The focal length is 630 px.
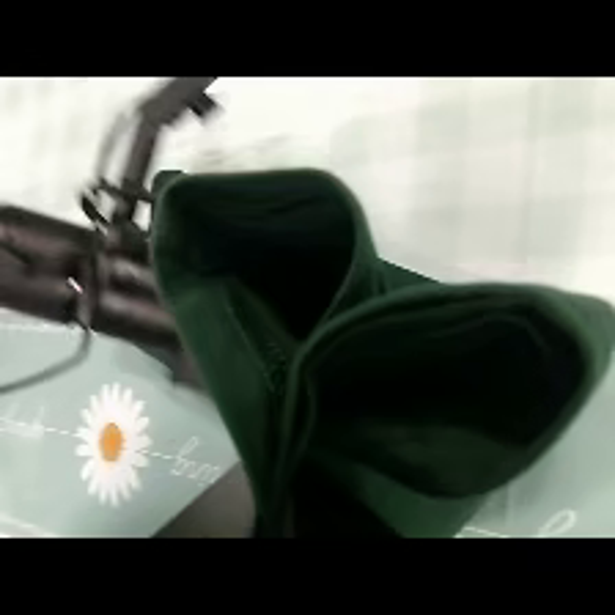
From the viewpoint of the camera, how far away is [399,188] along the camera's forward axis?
0.464 metres

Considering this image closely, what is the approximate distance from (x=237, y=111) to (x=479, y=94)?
0.747 feet

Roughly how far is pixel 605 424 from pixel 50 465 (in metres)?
0.552

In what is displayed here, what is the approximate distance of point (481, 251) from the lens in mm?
420

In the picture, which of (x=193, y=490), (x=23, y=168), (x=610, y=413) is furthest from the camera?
(x=23, y=168)

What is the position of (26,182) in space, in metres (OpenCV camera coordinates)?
(-0.308, -0.204, 0.806)

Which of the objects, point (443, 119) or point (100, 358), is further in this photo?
point (100, 358)

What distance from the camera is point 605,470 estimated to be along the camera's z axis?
35.8 centimetres

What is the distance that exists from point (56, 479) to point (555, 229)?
0.547m

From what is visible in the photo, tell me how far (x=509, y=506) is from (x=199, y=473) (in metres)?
0.266

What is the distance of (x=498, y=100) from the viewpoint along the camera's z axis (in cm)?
42.7

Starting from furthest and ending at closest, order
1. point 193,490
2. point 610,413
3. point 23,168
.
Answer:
point 23,168
point 193,490
point 610,413

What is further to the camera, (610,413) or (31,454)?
(31,454)

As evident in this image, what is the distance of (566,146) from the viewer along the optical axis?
0.396 meters

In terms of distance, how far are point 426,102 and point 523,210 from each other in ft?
0.374

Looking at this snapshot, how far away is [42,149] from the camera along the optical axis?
2.593ft

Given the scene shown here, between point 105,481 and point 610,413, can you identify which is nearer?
point 610,413

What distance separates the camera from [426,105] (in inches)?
18.06

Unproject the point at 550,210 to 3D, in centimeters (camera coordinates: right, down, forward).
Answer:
(17.8, -8.3, 39.7)

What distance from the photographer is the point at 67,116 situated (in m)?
0.765

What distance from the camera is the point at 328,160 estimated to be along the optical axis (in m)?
0.508

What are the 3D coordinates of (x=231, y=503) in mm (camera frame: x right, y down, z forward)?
(-8, 38, 147)

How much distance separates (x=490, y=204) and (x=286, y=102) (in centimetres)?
21.1
